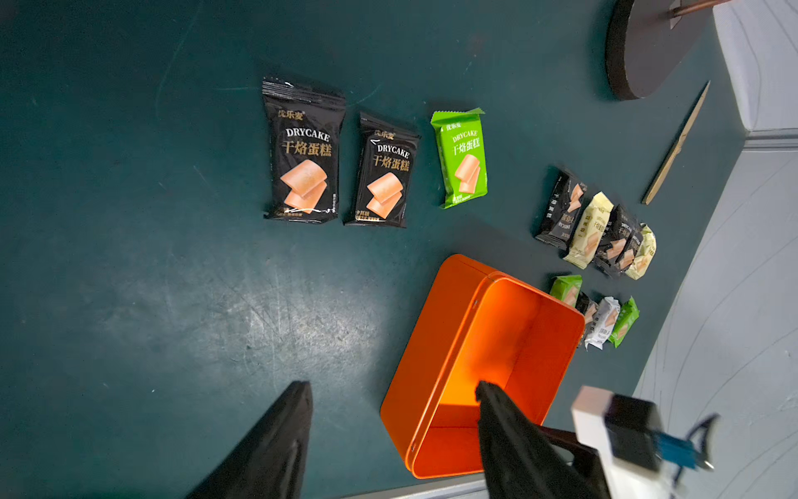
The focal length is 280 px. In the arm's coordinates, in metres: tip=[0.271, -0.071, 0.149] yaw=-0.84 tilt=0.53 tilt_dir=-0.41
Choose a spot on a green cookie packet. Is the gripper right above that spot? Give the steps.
Green cookie packet: at (566, 286)
Going straight down, the gripper lands at: (309, 270)
Offset right in the picture ≈ 0.314 m
Offset up in the picture ≈ -0.069 m
Picture right, in the arm's axes = (cos(yaw), sin(yaw)) = (cos(-0.84), sin(-0.84)) = (0.667, -0.745)
Picture up, in the arm's axes = (-sin(yaw), cos(yaw)) = (0.745, 0.667)
Move = offset right * picture right + offset up * picture up = 0.314 * (0.667, -0.745) + (-0.069) * (0.745, 0.667) = (0.158, -0.280) m
New position = tip + move = (0.271, -0.071) + (0.158, -0.280) = (0.429, -0.351) m
Length of the move = sqrt(0.158^2 + (-0.280)^2) = 0.322 m
Lined up (within 0.02 m)? 0.322 >= 0.02, so no
